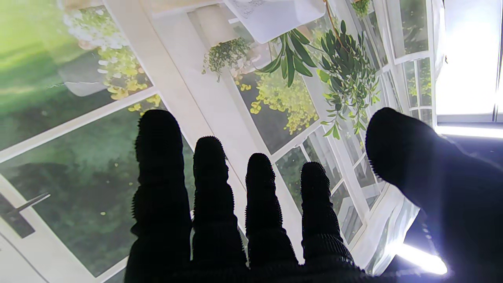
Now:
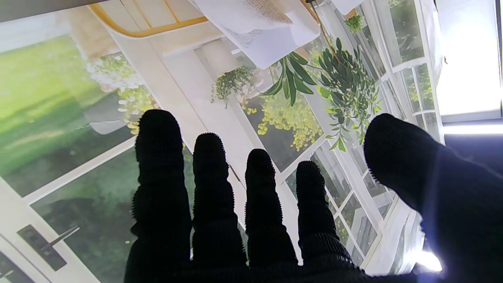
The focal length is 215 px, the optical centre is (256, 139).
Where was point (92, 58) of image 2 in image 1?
[70, 9]
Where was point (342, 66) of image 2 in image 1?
[345, 50]
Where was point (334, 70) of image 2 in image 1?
[335, 54]
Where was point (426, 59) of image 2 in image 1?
[429, 54]
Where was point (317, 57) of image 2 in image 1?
[320, 38]
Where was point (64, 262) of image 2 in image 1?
[32, 230]
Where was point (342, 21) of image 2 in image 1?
[349, 3]
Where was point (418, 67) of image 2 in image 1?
[421, 61]
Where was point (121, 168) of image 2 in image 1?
[98, 134]
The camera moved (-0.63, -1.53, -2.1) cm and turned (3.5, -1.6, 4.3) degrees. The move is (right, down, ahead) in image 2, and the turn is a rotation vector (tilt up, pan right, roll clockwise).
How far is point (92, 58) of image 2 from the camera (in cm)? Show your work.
In image 1: (70, 9)
Lens distortion: small
With the camera's turn undone = (70, 9) rotated by (-3.5, 1.6, -4.3) degrees = (78, 42)
Disparity in y = 42 - 58 = -16 px
Pixels from centre = 42 - 139 = -97 px
Depth = (focal length · move down - pixels from centre · move ahead) / disparity = (215 · (-1.53) - (-97) · (-2.1)) / (-16) = (-328.95 - 203.7) / (-16) = -532.65 / (-16) = 33.3 cm
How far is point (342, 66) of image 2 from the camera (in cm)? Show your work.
In image 1: (345, 50)
Lens distortion: small
With the camera's turn undone = (345, 50) rotated by (-3.5, 1.6, -4.3) degrees = (343, 58)
Disparity in y = 58 - 66 = -8 px, too small to triangulate
Estimated depth ≈ 67.1 cm
